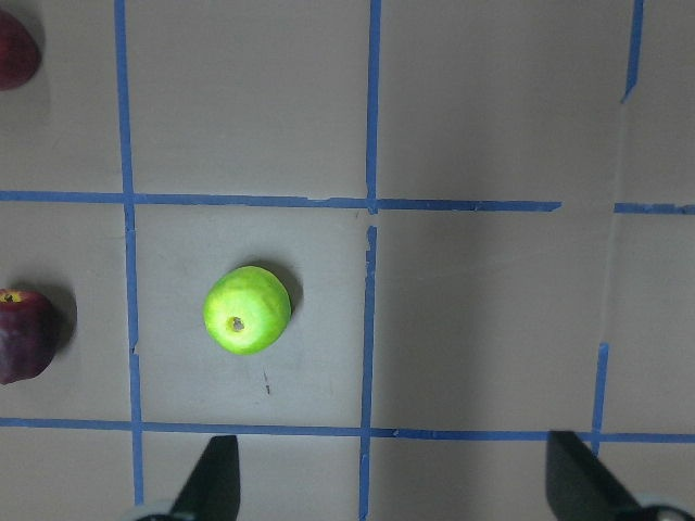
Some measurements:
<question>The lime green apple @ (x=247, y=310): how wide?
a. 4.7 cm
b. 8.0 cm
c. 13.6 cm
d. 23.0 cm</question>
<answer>b. 8.0 cm</answer>
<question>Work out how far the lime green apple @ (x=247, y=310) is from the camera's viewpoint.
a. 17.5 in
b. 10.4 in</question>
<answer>a. 17.5 in</answer>
